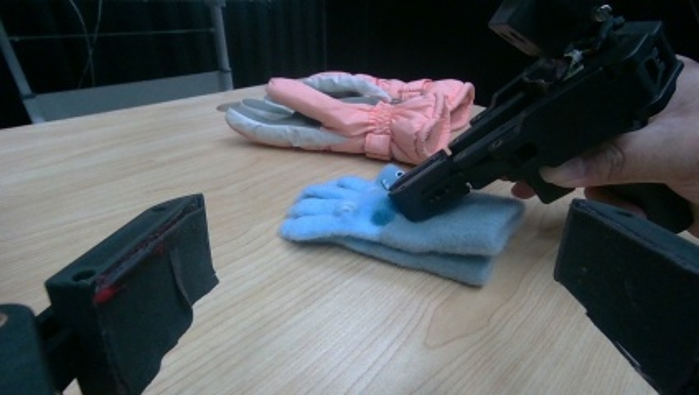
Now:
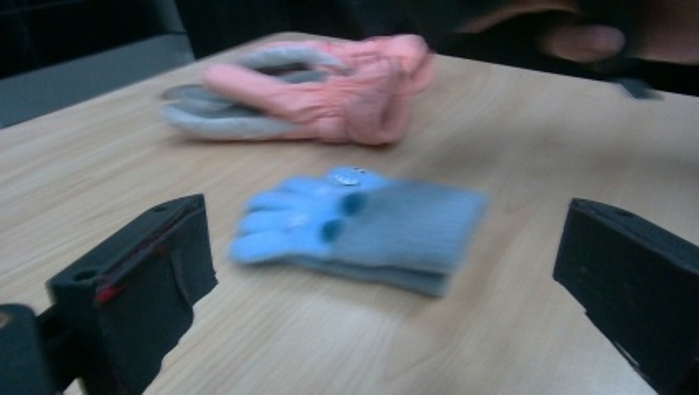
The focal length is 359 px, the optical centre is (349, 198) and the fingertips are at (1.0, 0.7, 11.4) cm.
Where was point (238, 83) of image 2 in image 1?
[298, 93]
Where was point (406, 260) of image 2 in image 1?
[450, 246]
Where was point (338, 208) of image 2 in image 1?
[386, 201]
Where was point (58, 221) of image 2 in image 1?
[120, 190]
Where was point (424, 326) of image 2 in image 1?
[463, 309]
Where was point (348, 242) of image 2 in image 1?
[394, 228]
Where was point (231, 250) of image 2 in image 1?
[281, 229]
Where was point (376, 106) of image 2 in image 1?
[422, 127]
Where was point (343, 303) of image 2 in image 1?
[385, 283]
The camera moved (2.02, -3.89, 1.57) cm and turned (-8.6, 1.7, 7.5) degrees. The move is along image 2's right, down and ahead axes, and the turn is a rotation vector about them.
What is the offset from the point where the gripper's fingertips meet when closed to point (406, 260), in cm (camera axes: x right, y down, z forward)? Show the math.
In image 1: (450, 246)
Lens distortion: small
Corrected for the turn = (450, 246) rotated by (8.6, -1.7, -7.5) degrees = (440, 179)
Parallax in y = 179 - 260 = -81 px
Pixels from centre = 179 - 198 = -19 px
Depth = (focal length * move down - pixels from centre * move ahead) / parallax = (359 * (-3.89) - (-19) * 1.57) / (-81) = (-1396.51 - (-29.83)) / (-81) = -1366.68 / (-81) = 16.9 cm
Right of the camera = (x - centre x) * depth / focal length = (406 - 349) * 16.9 / 359 = 2.7 cm
Down from the camera = (y - centre y) * depth / focal length = (260 - 198) * 16.9 / 359 = 2.9 cm
From the fingertips = (right, down, depth) - fingertips = (2.7, 2.9, 16.9) - (1.0, 0.7, 11.4) = (1.7, 2.2, 5.5) cm
Is that point where the fingertips would close? no
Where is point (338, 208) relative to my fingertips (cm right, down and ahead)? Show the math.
In image 1: (386, 201)
Lens distortion: small
Corrected for the turn = (386, 201) rotated by (8.6, -1.7, -7.5) degrees = (372, 143)
Parallax in y = 143 - 208 = -65 px
Pixels from centre = 143 - 198 = -55 px
Depth = (focal length * move down - pixels from centre * move ahead) / parallax = (359 * (-3.89) - (-55) * 1.57) / (-65) = (-1396.51 - (-86.35)) / (-65) = -1310.16 / (-65) = 20.2 cm
Right of the camera = (x - centre x) * depth / focal length = (338 - 349) * 20.2 / 359 = -0.6 cm
Down from the camera = (y - centre y) * depth / focal length = (208 - 198) * 20.2 / 359 = 0.6 cm
From the fingertips = (right, down, depth) - fingertips = (-0.6, 0.6, 20.2) - (1.0, 0.7, 11.4) = (-1.6, -0.1, 8.8) cm
Is that point where the fingertips would close? no
